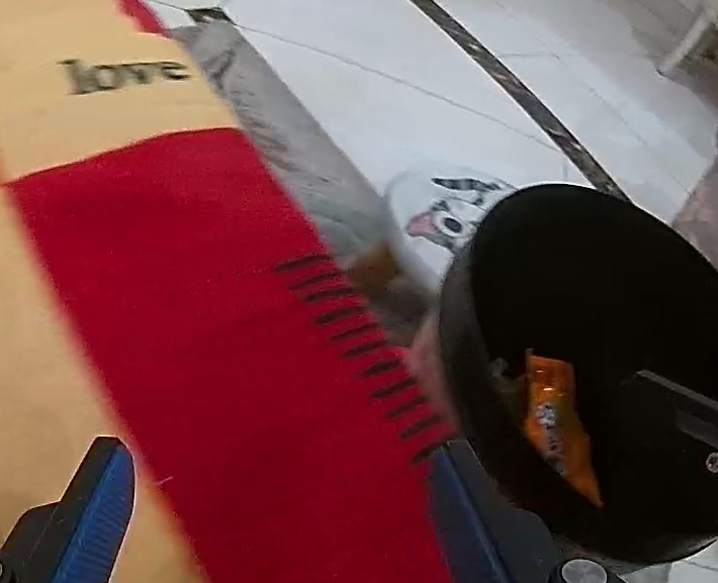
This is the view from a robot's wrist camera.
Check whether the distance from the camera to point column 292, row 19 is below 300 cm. Yes.
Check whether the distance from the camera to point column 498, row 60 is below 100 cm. No.
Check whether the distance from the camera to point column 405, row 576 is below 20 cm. Yes.
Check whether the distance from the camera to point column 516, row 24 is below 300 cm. Yes.
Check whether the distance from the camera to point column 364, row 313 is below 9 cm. No.
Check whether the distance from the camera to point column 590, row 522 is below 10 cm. No.
